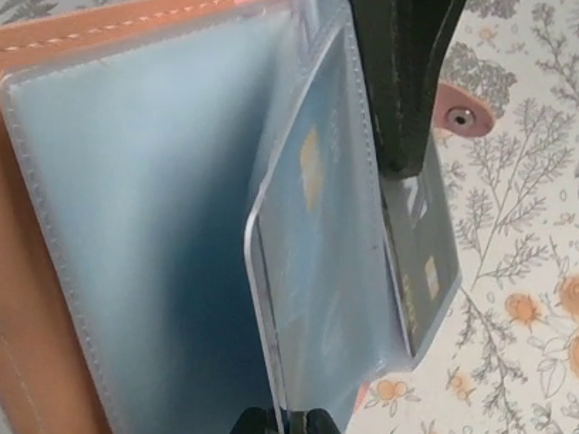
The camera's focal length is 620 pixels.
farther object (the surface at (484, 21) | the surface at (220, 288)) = The surface at (484, 21).
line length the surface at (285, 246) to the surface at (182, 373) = 2.8cm.
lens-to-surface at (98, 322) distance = 9.3cm.
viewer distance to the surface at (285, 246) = 10.4cm.
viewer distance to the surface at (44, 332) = 9.2cm.
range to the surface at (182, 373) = 10.4cm.
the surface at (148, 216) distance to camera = 9.7cm.
